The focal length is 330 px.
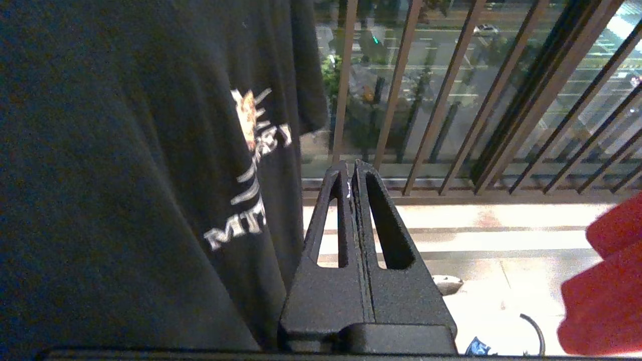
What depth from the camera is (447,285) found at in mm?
1038

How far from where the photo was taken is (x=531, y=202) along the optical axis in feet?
4.365
